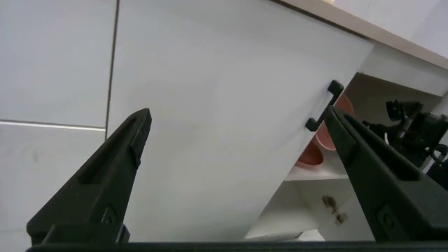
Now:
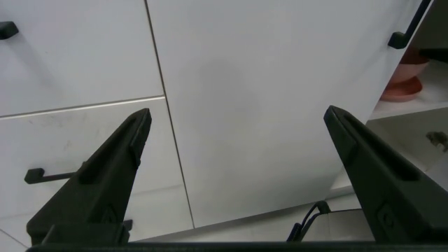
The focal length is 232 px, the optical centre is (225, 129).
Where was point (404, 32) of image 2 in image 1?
[316, 119]
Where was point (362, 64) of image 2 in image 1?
[285, 136]
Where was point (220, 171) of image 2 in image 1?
[142, 212]
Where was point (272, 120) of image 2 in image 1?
[205, 169]
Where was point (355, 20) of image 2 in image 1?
[285, 103]
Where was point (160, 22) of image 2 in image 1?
[123, 62]
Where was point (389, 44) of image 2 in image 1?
[306, 126]
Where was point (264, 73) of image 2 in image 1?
[208, 128]
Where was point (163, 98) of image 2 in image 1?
[103, 130]
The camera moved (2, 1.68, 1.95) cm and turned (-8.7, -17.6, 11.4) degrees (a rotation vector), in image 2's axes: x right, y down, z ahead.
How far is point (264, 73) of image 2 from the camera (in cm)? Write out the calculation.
In image 1: (208, 128)
Lens distortion: small
With the camera's turn undone = (208, 128) rotated by (8.7, 17.6, -11.4) degrees = (277, 88)
Parallax in y = 88 - 73 = 15 px
Pixels from centre = 88 - 129 = -41 px
Depth = (focal length * move down - pixels from centre * move ahead) / parallax = (232 * 1.68 - (-41) * 1.95) / 15 = (389.76 - (-79.95)) / 15 = 469.71 / 15 = 31.3 cm
